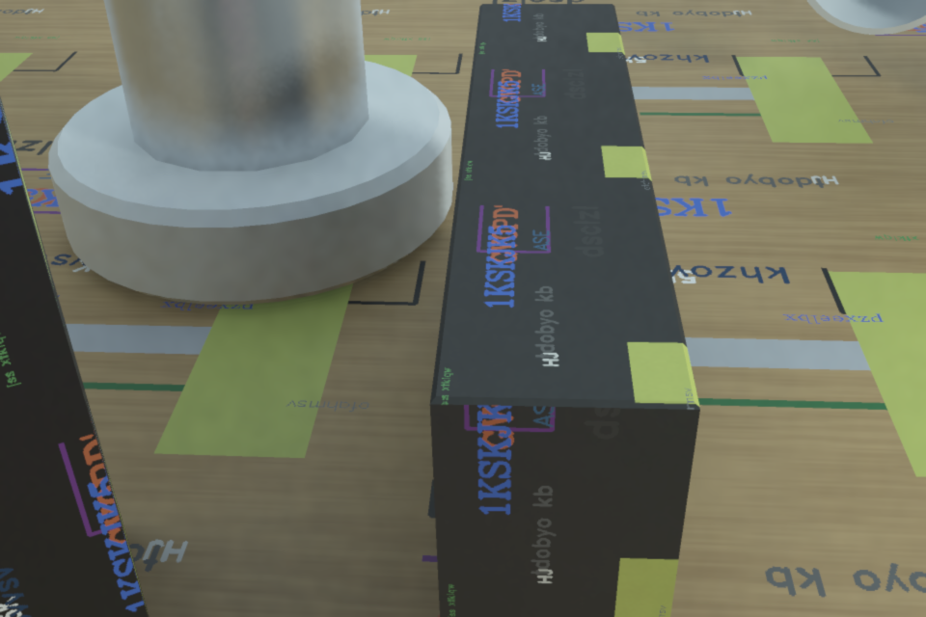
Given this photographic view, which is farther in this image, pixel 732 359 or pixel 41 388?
pixel 732 359

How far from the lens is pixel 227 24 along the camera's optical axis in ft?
1.01

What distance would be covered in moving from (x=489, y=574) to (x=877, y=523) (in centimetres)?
13.0

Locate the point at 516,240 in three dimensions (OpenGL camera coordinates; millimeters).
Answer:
(9, 12, -179)

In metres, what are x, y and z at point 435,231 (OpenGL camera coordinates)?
(-0.010, 0.028, -0.370)

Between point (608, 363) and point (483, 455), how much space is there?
22 millimetres

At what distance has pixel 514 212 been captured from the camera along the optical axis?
188 millimetres

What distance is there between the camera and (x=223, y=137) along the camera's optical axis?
329mm

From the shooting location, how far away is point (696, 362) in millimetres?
304

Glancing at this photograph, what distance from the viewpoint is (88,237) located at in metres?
0.34

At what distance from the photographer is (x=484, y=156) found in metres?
0.21

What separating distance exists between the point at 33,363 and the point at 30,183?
0.29 m

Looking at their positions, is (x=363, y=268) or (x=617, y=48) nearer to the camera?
(x=617, y=48)

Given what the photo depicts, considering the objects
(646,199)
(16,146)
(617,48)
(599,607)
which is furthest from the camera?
(16,146)

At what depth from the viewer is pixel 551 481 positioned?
151 mm

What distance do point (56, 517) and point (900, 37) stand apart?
0.50m

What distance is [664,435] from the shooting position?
145 mm

